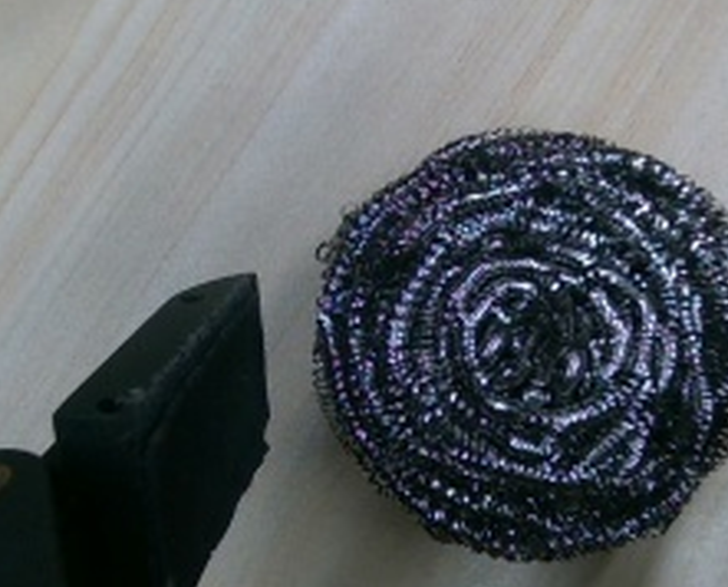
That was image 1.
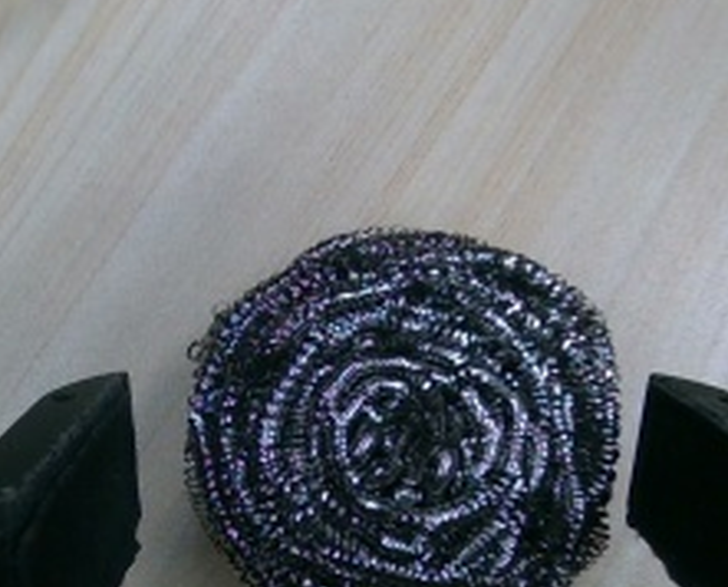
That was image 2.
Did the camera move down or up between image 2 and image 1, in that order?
Down
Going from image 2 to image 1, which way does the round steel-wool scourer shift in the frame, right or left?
Right
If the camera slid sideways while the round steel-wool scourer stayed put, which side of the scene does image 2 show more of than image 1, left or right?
Right
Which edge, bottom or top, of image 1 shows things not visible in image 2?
Bottom
